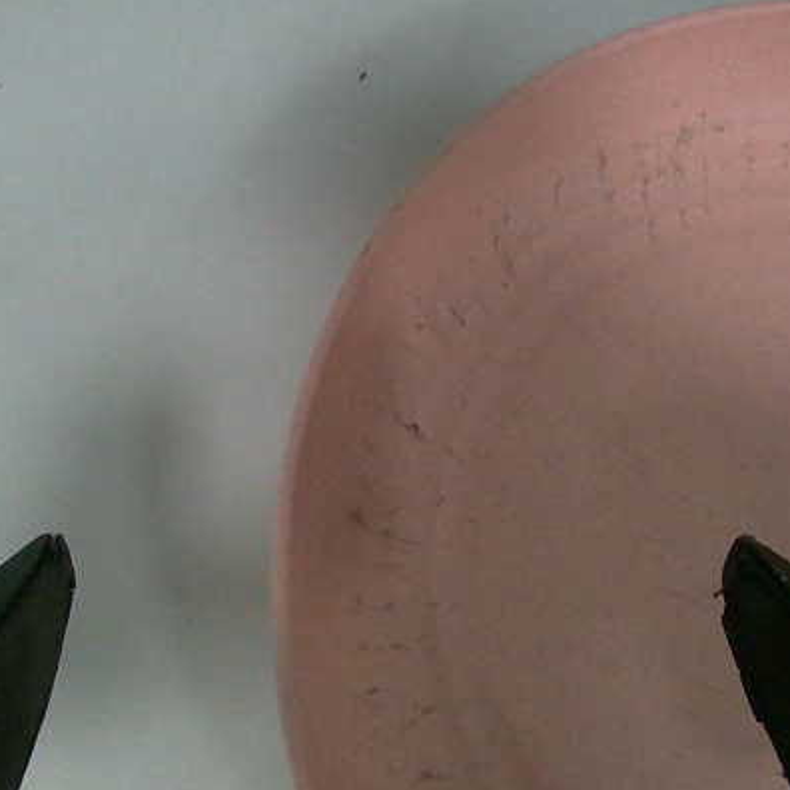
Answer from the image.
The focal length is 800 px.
1. left or right to line up w/ the pink plate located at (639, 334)?
right
2. For this image, determine the depth of the pink plate. [meters]
0.167
